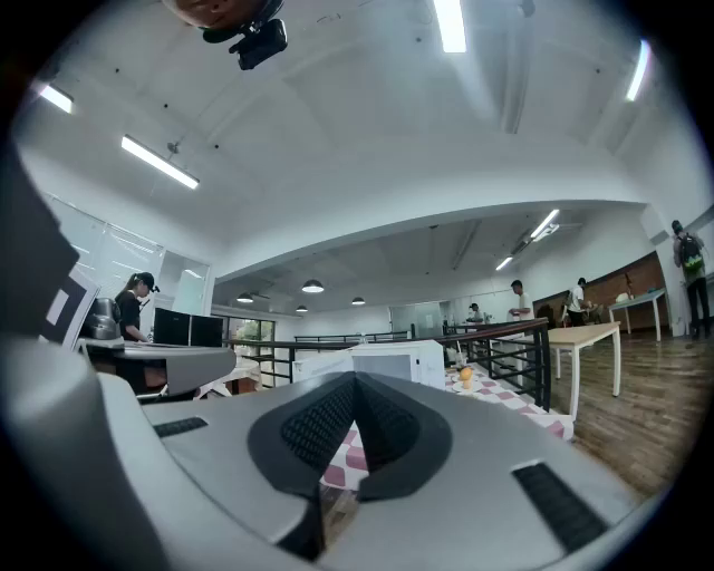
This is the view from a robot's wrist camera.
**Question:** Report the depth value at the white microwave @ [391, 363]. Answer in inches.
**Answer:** Approx. 37.1 inches.

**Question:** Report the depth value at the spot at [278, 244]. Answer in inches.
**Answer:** Approx. 84.2 inches.

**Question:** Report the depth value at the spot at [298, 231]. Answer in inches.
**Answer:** Approx. 80.7 inches.

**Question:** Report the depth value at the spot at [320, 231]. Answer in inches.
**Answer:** Approx. 75.4 inches.

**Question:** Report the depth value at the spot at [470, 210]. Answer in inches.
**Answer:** Approx. 54.6 inches.

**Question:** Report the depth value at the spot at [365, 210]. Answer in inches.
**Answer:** Approx. 69.4 inches.

